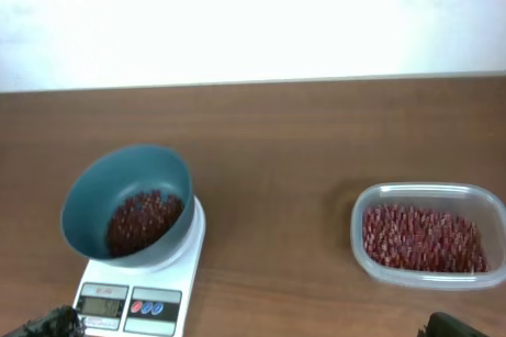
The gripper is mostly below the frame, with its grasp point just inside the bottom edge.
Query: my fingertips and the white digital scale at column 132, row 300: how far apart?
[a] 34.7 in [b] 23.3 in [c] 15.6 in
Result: c
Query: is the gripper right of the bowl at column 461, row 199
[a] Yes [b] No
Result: b
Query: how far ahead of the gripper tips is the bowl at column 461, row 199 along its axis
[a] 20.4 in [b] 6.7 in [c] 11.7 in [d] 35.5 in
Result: c
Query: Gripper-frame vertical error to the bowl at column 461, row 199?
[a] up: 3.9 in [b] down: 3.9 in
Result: b
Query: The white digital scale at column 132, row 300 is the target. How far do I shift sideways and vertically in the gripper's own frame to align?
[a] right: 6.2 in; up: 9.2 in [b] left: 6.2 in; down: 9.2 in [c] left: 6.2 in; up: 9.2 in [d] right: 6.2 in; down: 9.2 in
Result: b
